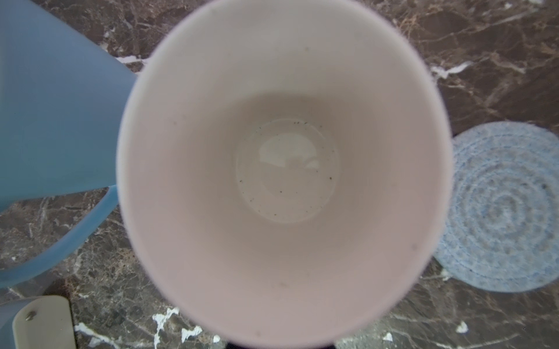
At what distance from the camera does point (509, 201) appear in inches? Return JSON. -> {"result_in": 5.2}
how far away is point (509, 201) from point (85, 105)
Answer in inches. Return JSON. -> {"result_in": 9.8}
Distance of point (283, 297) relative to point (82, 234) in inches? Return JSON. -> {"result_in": 5.1}
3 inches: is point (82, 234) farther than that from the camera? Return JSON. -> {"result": true}
